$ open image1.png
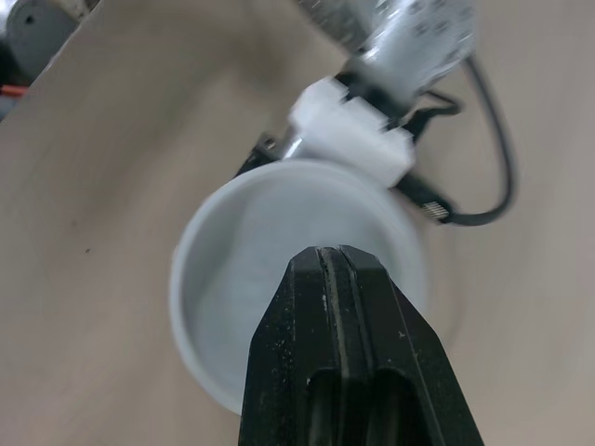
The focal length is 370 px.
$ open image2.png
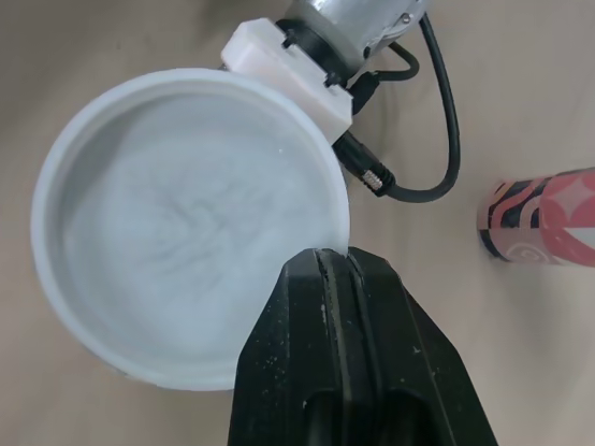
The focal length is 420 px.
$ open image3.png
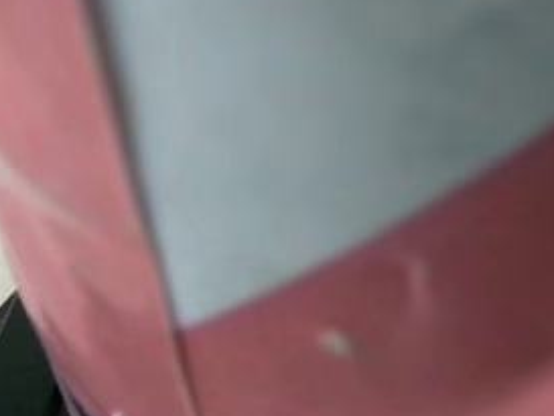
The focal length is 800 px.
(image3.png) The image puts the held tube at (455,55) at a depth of 47 mm.
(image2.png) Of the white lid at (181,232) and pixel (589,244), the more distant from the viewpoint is pixel (589,244).
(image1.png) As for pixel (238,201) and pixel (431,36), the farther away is pixel (431,36).
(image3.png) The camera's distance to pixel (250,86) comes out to 48 mm.
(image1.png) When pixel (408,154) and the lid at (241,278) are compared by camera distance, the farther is pixel (408,154).
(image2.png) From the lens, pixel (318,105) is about 137 mm away.
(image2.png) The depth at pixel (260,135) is 105 mm.
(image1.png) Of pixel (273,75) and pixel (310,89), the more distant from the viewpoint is pixel (273,75).
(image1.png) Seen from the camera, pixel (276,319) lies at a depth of 67 mm.
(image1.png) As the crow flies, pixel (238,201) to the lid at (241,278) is 23 mm.
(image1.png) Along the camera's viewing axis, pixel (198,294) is 103 mm out.
